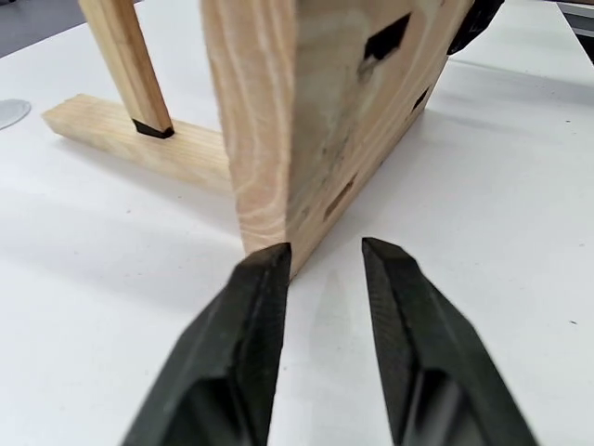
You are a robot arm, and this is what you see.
I want to know how far the spot at (574, 395) is from the camera. Report lengths in centimetres.
11.6 cm
How far off is the spot at (109, 242) from whoever took this picture? Report lengths in centimetres.
16.4 cm
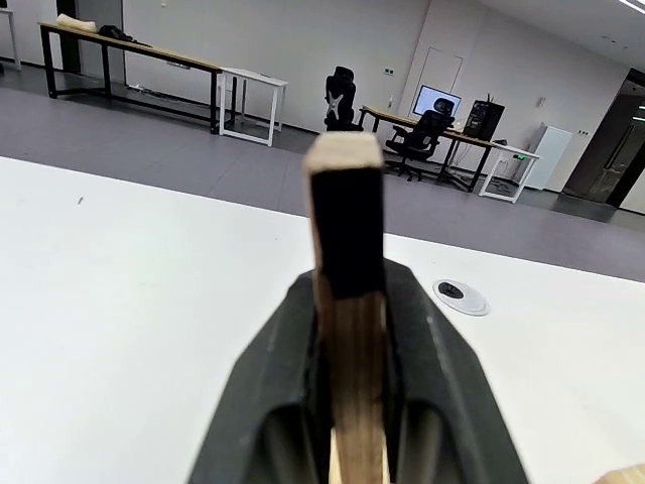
I want to know how far the spot at (340, 379) is from the camera. Report lengths in centimetres.
7.0 cm
How far off is the spot at (380, 254) from whoever took this picture? Report lengths in centimetres.
6.0 cm
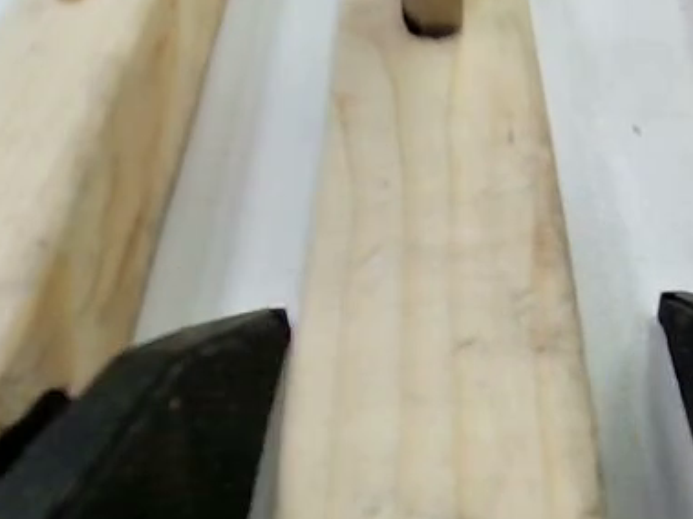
I want to know how far the spot at (308, 508) is from the camera. Report lengths in centimetres.
7.3 cm
How far off is the spot at (351, 426) from whoever took this picture? Report lengths in centimetres.
8.2 cm
